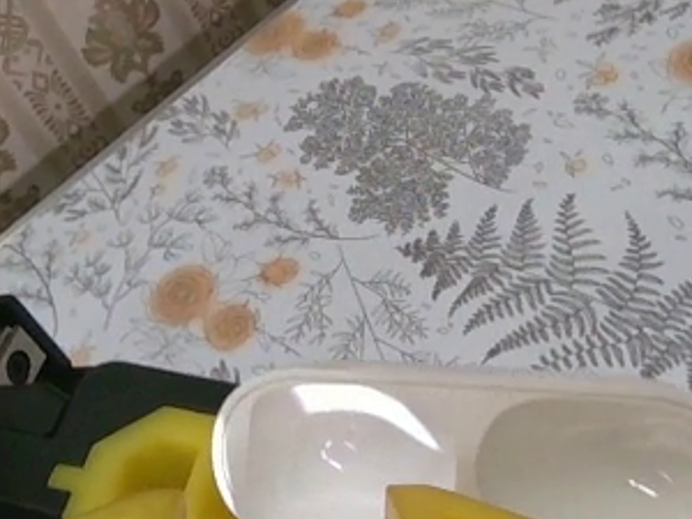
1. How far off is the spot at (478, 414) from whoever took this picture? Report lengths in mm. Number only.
102
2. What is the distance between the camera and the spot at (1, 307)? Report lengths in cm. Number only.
15.5
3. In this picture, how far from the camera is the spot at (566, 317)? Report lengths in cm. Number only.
41.2
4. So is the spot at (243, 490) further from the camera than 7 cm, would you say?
Yes.
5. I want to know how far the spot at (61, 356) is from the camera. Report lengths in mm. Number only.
163
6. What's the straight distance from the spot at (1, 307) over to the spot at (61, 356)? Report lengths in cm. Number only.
1.5
